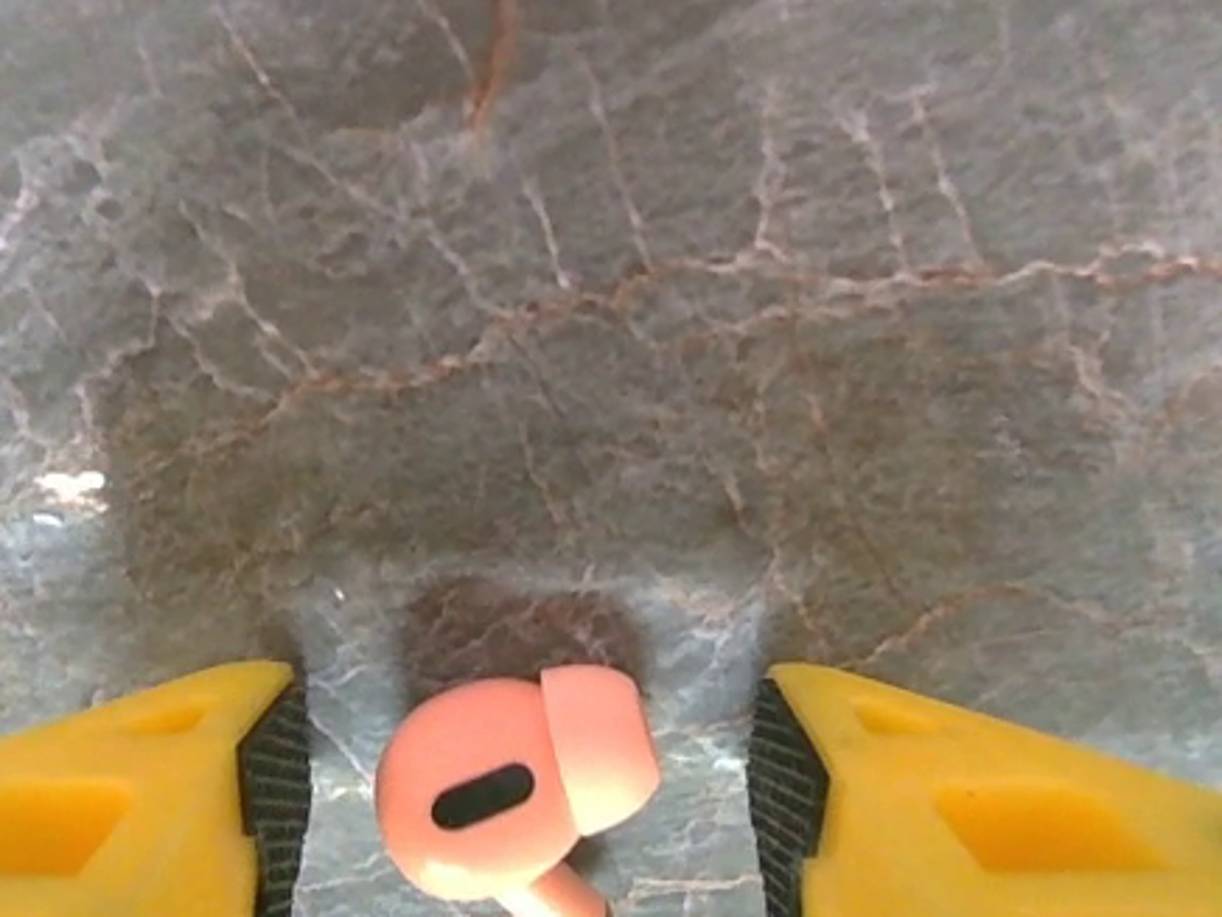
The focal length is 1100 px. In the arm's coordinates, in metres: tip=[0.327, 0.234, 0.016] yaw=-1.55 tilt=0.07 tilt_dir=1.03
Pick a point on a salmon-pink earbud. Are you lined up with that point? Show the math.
Salmon-pink earbud: pixel (494, 786)
Where the gripper would land: (531, 711)
Gap right in the image ≈ -0.002 m
Gap up in the image ≈ 0.004 m
Image right, in the arm's axes = (cos(yaw), sin(yaw)) = (cos(-1.55), sin(-1.55)) = (0.021, -1.000)
Image up, in the arm's axes = (-sin(yaw), cos(yaw)) = (1.000, 0.021)
Move = gap right * image right + gap up * image up = -0.002 * (0.021, -1.000) + 0.004 * (1.000, 0.021) = (0.004, 0.002) m
New position = tip + move = (0.327, 0.234) + (0.004, 0.002) = (0.331, 0.236) m
Length of the move = sqrt(0.004^2 + 0.002^2) = 0.004 m
Lined up (within 0.02 m)? 0.004 < 0.02, so yes
